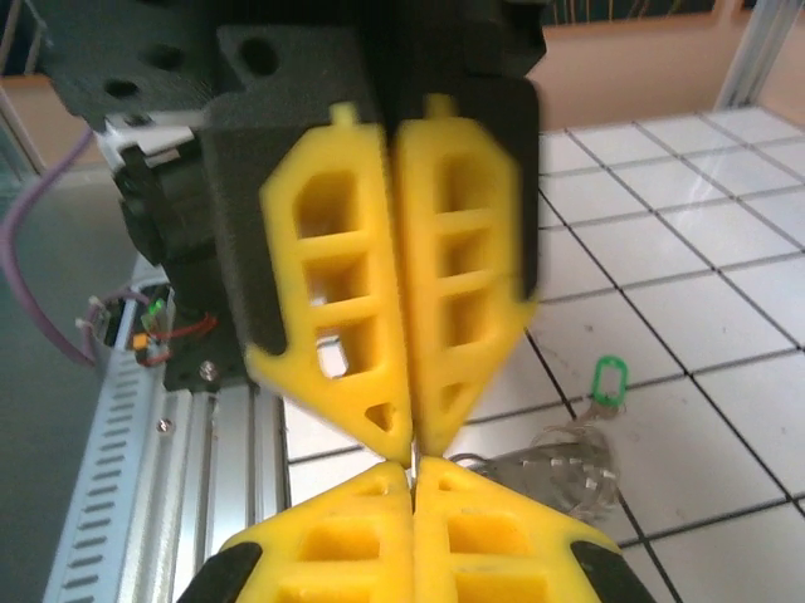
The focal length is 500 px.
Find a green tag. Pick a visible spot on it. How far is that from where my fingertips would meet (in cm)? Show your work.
Where the fingertips would meet: pixel (413, 489), depth: about 9.3 cm
Green tag: pixel (610, 380), depth: about 36.7 cm
Ahead = object depth - fingertip depth = 36.7 - 9.3 = 27.4 cm
Right of the fingertips: about 15.3 cm
Down from the fingertips: about 2.0 cm
Total distance = sqrt(ahead^2 + right^2 + down^2) = sqrt(27.4^2 + 15.3^2 + 2.0^2) = 31.4 cm
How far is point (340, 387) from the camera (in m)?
0.08
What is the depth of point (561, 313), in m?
0.42
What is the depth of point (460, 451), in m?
0.33
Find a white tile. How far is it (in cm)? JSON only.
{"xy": [702, 319], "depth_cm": 41.1}
